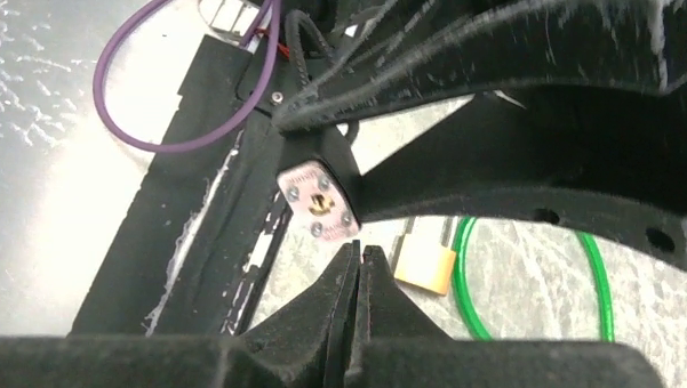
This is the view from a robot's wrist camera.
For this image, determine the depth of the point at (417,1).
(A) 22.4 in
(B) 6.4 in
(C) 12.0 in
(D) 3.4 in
B
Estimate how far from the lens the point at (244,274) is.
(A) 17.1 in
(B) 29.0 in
A
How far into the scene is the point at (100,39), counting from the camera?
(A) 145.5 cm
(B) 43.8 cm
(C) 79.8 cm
B
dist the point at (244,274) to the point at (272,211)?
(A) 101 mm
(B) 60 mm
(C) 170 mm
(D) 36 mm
B
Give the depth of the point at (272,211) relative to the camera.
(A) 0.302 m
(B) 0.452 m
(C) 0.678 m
B
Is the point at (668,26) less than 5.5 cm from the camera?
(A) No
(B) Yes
A
